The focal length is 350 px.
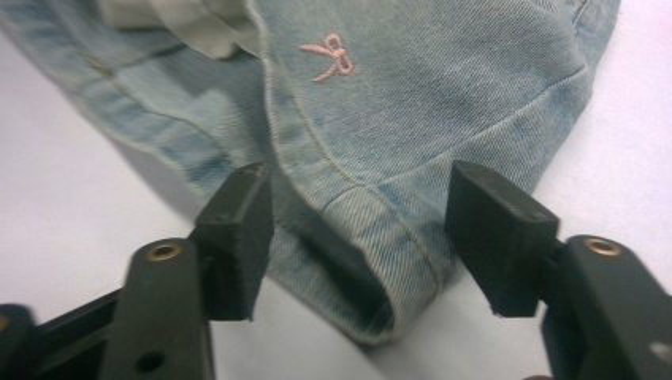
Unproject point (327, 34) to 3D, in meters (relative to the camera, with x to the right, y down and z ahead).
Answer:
(-0.003, -0.056, 0.123)

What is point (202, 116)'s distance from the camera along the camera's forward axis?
11.7 centimetres

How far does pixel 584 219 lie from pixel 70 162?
197 millimetres

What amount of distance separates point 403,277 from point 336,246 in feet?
0.06

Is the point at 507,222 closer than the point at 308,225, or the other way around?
the point at 507,222

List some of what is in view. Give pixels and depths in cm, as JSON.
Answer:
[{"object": "leg hem", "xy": [373, 292], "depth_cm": 9.0}]

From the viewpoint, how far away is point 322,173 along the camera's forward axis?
3.96 inches

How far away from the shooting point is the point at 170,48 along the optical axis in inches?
5.46

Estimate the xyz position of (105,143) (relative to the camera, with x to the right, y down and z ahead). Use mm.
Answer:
(-86, -17, 127)

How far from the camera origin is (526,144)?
11.2 cm

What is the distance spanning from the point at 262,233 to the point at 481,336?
0.08 m

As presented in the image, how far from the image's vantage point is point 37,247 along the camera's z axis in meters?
0.11

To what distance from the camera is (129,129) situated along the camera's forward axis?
11.8 cm

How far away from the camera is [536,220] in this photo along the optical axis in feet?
0.23

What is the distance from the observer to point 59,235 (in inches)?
4.48

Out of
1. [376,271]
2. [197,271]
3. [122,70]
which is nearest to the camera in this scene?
[197,271]

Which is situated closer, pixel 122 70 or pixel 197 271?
pixel 197 271

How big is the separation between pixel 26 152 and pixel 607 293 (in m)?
0.18
